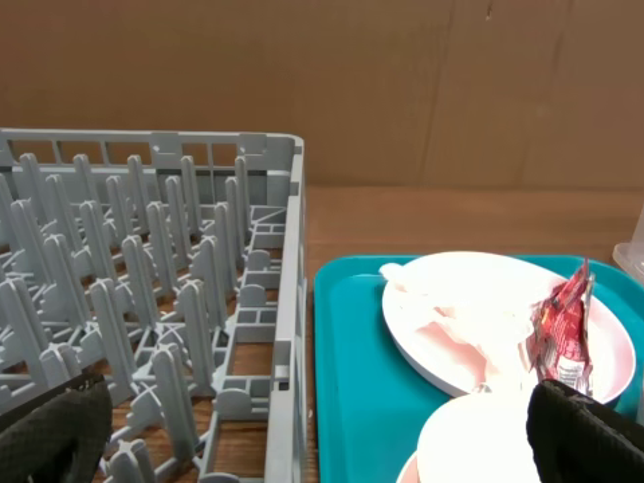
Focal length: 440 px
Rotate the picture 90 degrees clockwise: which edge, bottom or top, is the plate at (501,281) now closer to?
bottom

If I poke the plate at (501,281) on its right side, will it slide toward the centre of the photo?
yes

